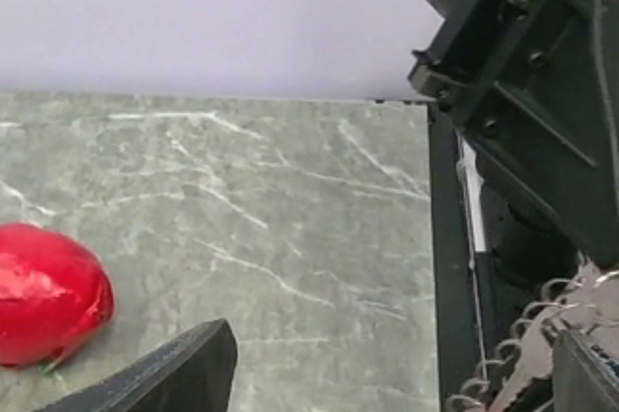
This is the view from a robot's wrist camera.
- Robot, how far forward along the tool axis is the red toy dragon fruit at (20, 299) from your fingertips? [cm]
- Approximately 18.3 cm.
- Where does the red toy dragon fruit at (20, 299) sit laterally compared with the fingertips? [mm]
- Maybe 239 mm left.
